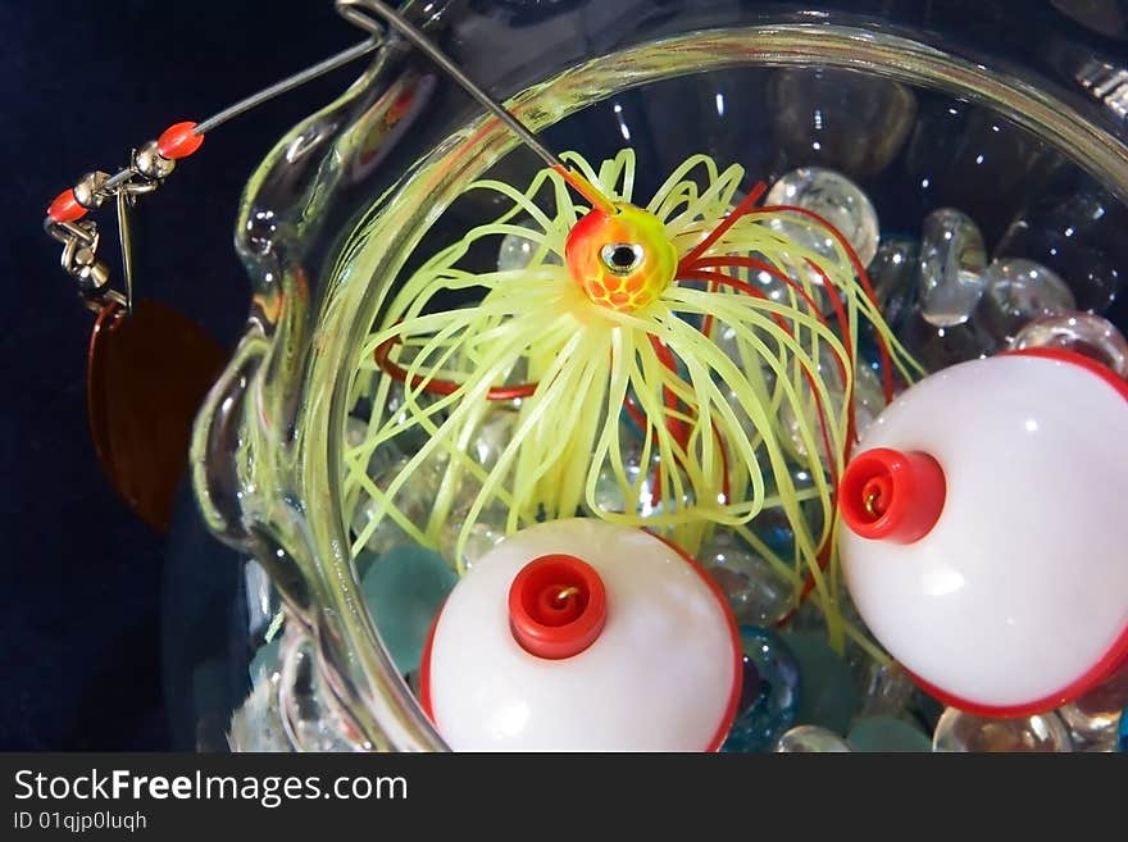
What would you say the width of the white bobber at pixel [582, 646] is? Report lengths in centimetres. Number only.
3.2
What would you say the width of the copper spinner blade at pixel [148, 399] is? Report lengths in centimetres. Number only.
1.5
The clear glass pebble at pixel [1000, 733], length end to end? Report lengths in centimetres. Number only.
1.5
